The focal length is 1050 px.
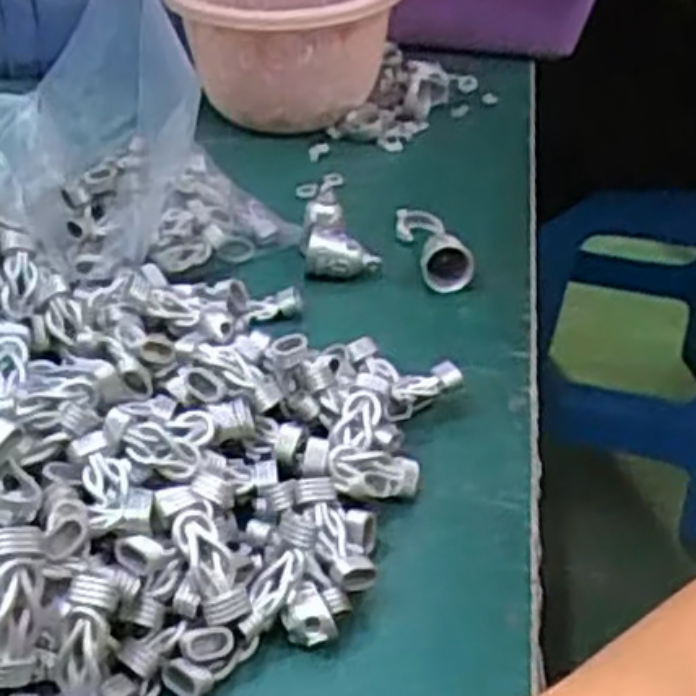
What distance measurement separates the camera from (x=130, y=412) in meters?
0.380

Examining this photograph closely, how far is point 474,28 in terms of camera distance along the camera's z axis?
0.713 metres

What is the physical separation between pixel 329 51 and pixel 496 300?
197 millimetres

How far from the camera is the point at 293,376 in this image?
1.393ft

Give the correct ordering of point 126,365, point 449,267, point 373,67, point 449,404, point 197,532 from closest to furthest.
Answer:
point 197,532
point 126,365
point 449,404
point 449,267
point 373,67

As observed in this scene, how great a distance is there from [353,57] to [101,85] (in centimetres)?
18.7

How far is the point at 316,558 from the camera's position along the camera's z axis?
0.358 metres

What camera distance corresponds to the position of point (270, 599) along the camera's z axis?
1.133 ft

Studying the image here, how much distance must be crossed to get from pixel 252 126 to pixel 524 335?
260 millimetres

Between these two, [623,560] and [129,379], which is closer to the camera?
[129,379]

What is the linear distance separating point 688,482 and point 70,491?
1.091 metres

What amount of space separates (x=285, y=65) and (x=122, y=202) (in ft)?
0.560

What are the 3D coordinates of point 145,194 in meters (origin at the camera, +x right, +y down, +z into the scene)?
(-0.101, -0.076, 0.521)

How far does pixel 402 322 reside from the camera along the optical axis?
0.506m

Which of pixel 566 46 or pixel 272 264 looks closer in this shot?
pixel 272 264

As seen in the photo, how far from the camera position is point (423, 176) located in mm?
612

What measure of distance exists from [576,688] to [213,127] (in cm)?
45.7

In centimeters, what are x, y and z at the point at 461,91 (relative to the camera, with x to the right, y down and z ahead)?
(7.2, -16.3, 68.5)

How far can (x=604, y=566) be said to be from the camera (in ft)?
4.372

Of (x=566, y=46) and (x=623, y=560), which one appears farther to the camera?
(x=623, y=560)

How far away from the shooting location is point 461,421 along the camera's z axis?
44.6 centimetres

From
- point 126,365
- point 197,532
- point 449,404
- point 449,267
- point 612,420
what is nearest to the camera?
point 197,532

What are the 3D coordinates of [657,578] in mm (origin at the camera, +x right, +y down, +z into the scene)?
(394, 294, 1348)
